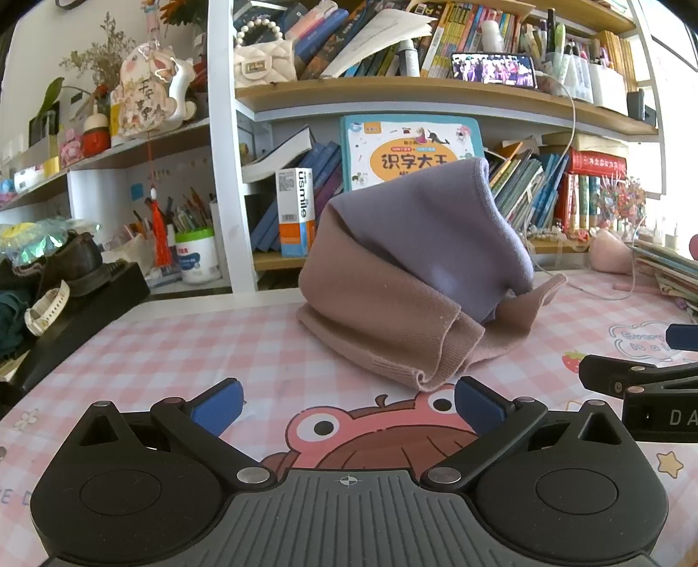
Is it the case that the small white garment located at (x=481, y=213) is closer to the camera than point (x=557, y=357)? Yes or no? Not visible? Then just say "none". none
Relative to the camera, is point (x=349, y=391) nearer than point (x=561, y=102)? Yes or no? Yes.
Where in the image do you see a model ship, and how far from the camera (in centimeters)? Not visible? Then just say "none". none
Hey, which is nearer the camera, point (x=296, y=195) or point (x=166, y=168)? Point (x=296, y=195).
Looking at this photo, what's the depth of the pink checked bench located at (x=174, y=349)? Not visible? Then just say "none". About 32.7 cm.
